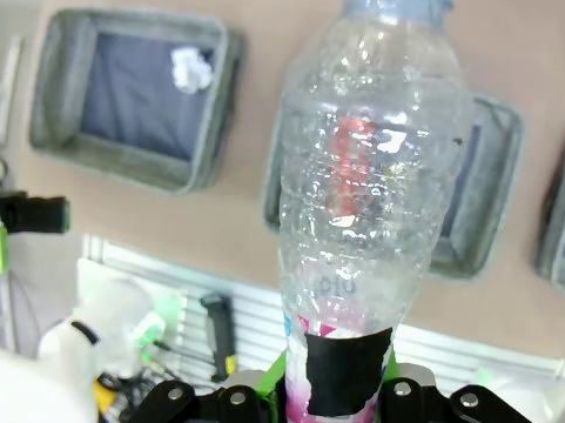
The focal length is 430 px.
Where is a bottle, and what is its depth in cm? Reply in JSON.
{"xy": [375, 102], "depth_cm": 8.2}
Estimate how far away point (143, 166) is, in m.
0.58
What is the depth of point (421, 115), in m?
0.08
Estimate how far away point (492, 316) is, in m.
0.58
